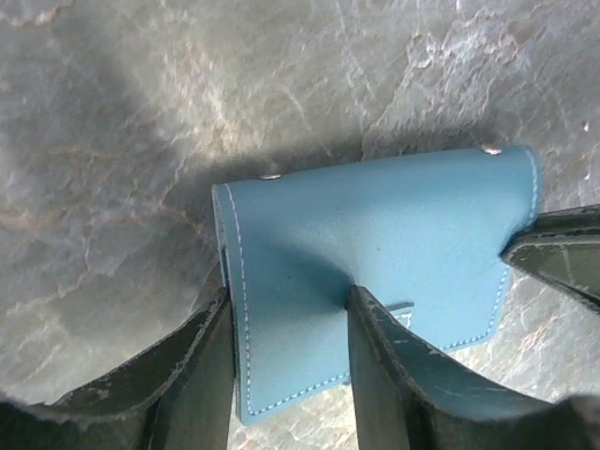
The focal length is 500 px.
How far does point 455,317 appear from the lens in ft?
0.565

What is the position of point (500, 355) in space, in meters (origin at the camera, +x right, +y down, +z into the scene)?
(0.095, 0.062, 0.234)

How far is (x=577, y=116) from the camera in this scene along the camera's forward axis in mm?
197

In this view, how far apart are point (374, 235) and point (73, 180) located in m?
0.081

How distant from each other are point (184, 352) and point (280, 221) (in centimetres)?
4.7

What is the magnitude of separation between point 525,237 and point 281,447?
4.66 inches

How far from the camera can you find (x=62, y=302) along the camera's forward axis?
5.20 inches

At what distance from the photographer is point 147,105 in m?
0.124

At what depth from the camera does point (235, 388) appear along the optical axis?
0.467 ft

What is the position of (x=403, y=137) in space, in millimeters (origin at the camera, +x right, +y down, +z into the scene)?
(34, -28, 162)

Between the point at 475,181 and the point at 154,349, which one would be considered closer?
the point at 154,349

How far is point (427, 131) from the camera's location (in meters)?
0.166

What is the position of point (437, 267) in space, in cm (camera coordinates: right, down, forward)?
(4.3, 1.3, 15.7)

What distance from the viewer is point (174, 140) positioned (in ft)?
0.426

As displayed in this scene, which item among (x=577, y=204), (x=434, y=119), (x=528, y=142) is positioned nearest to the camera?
(x=434, y=119)

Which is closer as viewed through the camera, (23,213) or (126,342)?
(23,213)

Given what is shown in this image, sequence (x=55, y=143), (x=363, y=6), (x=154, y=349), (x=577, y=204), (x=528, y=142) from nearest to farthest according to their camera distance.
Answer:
(x=154, y=349) < (x=55, y=143) < (x=363, y=6) < (x=528, y=142) < (x=577, y=204)

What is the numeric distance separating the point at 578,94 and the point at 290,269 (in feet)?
0.459

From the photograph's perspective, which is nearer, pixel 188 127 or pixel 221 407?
pixel 221 407

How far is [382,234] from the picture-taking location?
143 millimetres

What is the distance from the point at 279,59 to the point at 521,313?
16.8 centimetres

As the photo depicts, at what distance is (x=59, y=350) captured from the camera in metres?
0.136

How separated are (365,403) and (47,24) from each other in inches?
4.20
